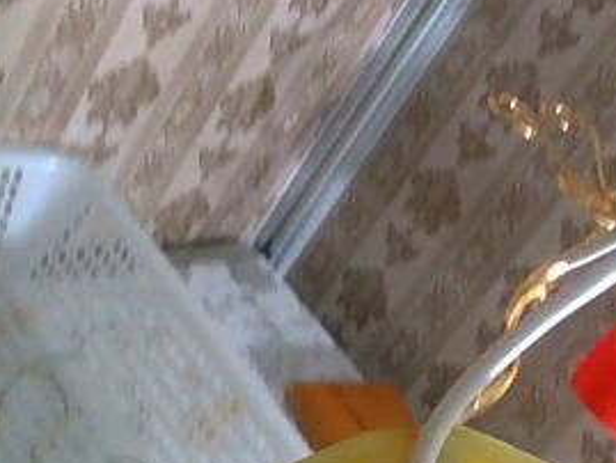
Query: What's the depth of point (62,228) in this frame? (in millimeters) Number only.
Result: 712
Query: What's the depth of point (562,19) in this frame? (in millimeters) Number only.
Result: 795
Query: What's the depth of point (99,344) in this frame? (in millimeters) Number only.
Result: 700
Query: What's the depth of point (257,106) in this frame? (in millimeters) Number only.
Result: 841
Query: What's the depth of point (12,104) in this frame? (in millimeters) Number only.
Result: 659
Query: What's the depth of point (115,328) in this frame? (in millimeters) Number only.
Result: 700
